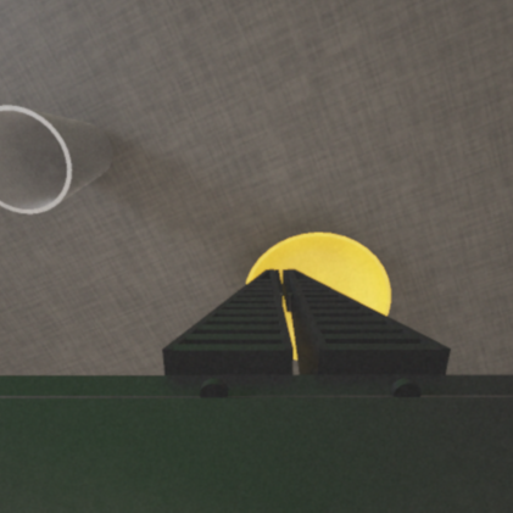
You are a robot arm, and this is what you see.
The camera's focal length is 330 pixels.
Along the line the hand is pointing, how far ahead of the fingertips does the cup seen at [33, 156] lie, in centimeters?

Estimated 17.7 cm.

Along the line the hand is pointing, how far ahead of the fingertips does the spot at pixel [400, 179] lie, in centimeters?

Estimated 19.7 cm.

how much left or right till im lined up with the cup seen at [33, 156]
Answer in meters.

It's 0.197 m to the left.

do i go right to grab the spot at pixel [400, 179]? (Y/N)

Y

